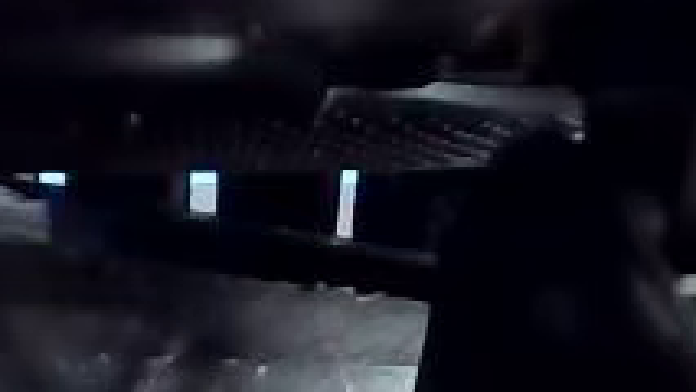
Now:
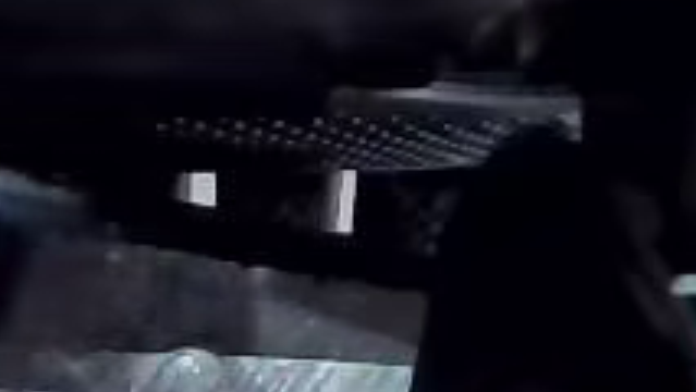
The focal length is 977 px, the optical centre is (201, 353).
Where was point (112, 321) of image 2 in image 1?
moved
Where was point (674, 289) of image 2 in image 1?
on the gripper
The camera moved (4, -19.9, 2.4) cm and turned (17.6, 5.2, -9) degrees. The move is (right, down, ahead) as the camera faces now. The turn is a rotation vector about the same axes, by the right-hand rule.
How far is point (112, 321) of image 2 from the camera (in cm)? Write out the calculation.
In image 1: it moved, so can't triangulate
Depth ≈ 8.9 cm
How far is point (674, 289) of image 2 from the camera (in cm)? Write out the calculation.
In image 1: it moves with the camera, so can't triangulate
Depth ≈ 5.2 cm
